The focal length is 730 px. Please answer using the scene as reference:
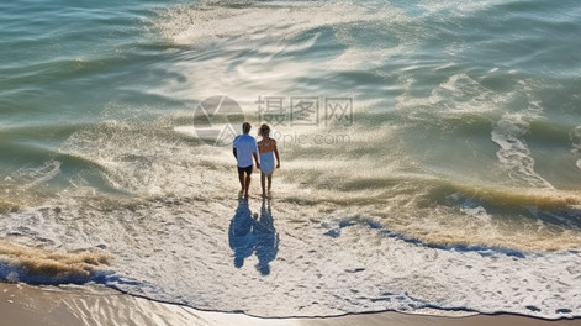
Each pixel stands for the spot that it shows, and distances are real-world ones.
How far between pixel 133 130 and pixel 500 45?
950 centimetres

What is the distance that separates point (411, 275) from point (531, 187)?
11.9 feet

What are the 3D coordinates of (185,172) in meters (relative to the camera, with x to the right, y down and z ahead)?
(-1.86, 0.16, 12.96)

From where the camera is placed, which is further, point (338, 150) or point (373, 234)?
point (338, 150)

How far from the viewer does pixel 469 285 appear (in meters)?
10.3

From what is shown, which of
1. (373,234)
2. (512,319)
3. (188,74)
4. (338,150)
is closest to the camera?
(512,319)

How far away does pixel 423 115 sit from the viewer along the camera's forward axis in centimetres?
1506

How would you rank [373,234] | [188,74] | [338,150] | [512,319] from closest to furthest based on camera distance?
[512,319] → [373,234] → [338,150] → [188,74]

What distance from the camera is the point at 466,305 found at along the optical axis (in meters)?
9.88

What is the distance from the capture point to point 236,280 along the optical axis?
10.3 m

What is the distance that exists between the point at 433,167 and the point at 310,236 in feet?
10.6

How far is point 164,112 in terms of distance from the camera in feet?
48.8

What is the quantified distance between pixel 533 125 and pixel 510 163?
5.32 ft

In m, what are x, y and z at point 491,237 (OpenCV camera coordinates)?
(3.10, 1.15, 11.47)

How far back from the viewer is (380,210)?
12028 millimetres

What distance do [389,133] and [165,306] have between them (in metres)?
6.36

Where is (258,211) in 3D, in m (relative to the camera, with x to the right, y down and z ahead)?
(-0.52, 0.78, 11.87)

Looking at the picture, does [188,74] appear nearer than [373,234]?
No

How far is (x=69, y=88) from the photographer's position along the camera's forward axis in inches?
630

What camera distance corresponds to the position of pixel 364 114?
15061mm

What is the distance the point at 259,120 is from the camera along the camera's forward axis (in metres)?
14.7

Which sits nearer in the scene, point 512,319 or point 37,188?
point 512,319

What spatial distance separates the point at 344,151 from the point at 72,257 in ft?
18.0
